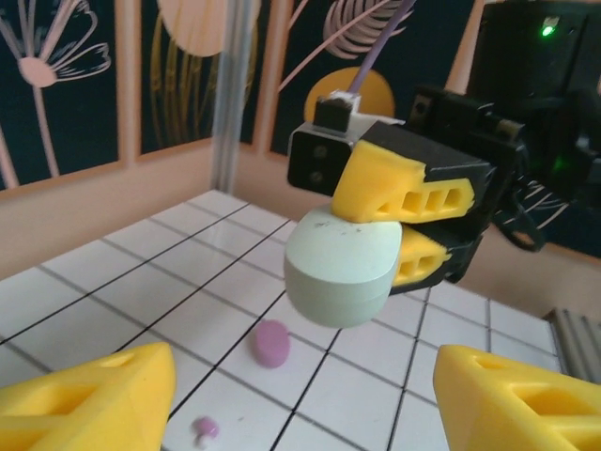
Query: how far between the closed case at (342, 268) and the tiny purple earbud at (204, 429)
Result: 29.4 cm
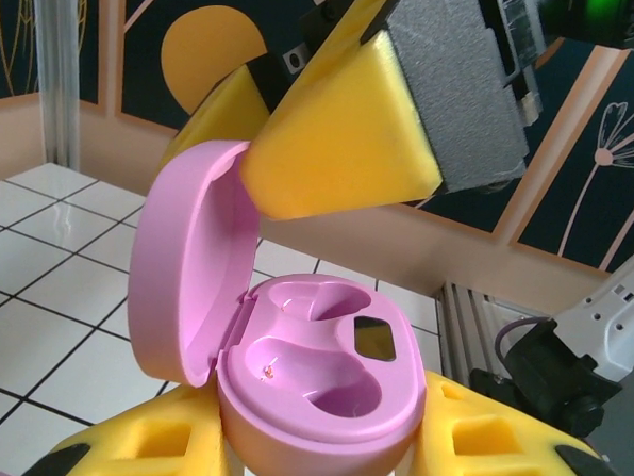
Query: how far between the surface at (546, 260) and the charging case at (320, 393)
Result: 72.8 cm
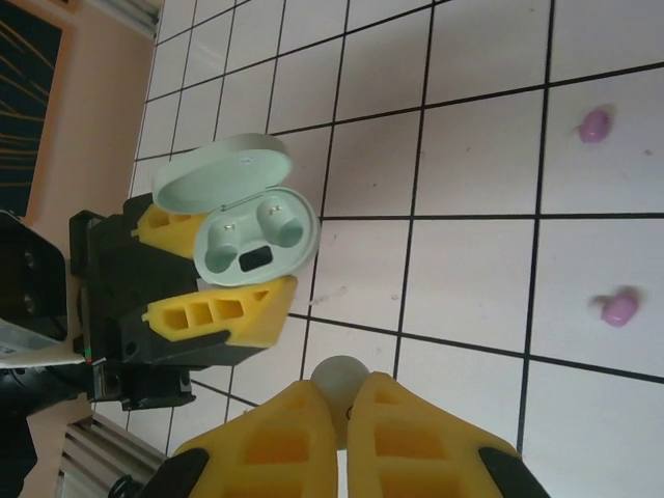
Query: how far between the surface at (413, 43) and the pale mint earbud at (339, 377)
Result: 37.5 cm
